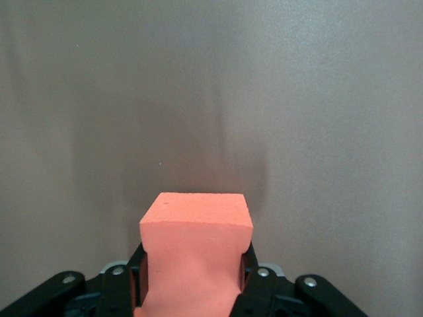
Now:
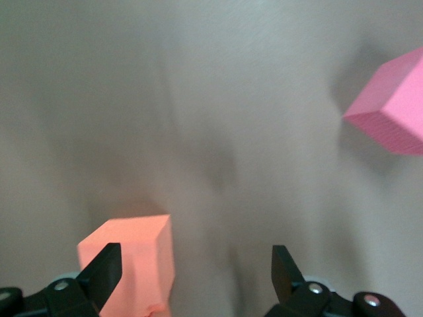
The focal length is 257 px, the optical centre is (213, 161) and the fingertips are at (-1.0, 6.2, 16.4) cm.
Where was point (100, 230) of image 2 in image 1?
[159, 204]
